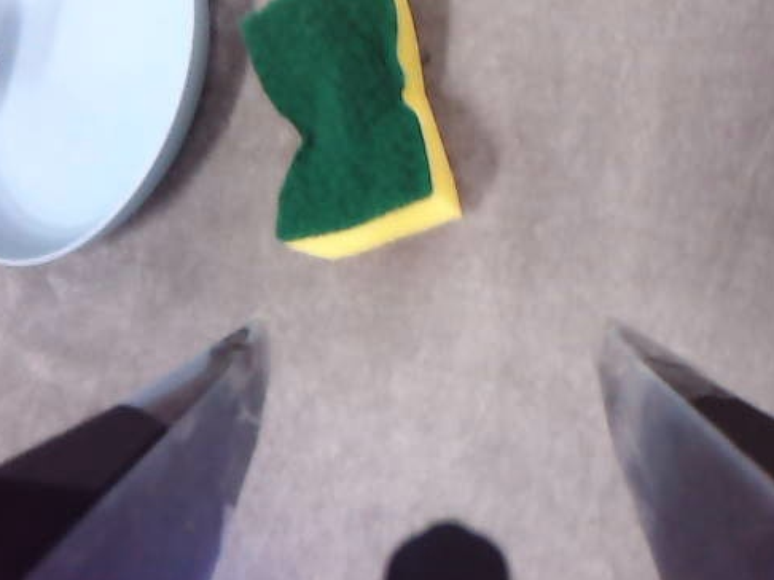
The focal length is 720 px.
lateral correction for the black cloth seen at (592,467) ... not in frame
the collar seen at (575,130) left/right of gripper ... can't see any collar
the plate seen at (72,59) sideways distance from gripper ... left by 0.192 meters
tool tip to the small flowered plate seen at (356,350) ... no small flowered plate in view
